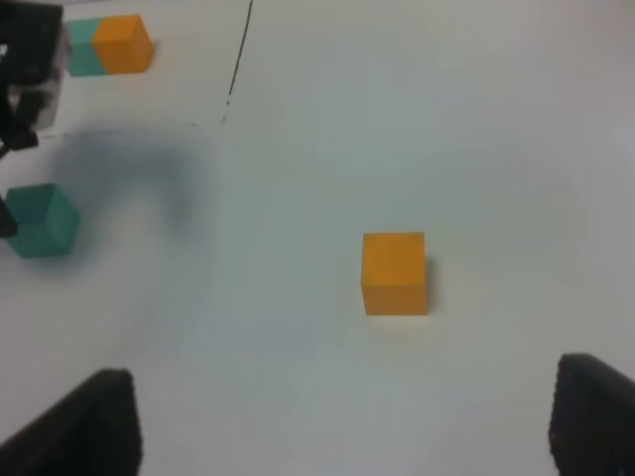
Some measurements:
the template bar near <107, 45> depth value: 58.3 centimetres
the surface at <344, 56> behind the surface at <35, 17> (depth): 21.2 centimetres
farther of the surface at <340, 332> and the surface at <78, 162>: the surface at <78, 162>
the surface at <151, 409> distance from viewpoint: 38.0 centimetres
